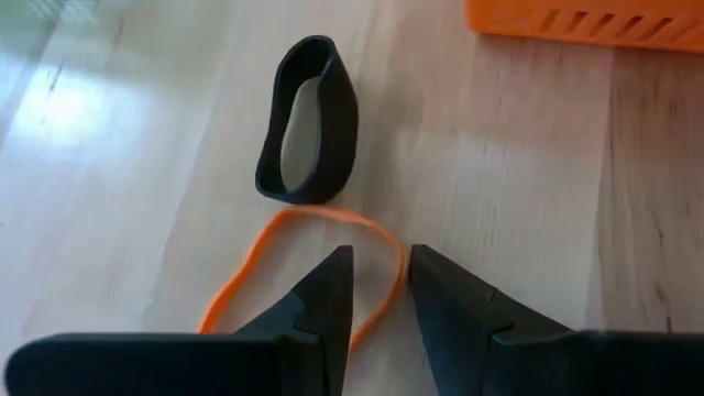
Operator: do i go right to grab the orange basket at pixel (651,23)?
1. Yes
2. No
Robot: 1
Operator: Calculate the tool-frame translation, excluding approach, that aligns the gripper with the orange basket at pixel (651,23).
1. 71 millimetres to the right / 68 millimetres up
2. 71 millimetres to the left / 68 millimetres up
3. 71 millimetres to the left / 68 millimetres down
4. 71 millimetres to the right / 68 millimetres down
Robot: 1
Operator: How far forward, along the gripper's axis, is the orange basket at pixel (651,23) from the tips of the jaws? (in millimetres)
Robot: 11 millimetres
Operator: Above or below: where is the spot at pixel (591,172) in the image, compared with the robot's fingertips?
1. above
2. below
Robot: 1
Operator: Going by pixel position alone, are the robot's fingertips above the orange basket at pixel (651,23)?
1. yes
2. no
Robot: 2
